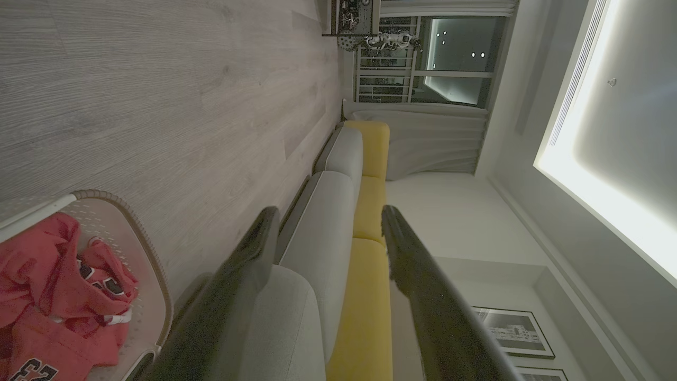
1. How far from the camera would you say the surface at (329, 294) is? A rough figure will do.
Somewhere near 1.1m.
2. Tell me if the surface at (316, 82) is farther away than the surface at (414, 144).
Nope.
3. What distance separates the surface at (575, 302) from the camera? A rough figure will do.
Somewhere near 2.1m.
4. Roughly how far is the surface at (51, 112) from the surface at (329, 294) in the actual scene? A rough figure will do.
Close to 1.0m.
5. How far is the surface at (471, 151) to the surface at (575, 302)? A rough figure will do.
Best guess: 2.3m.
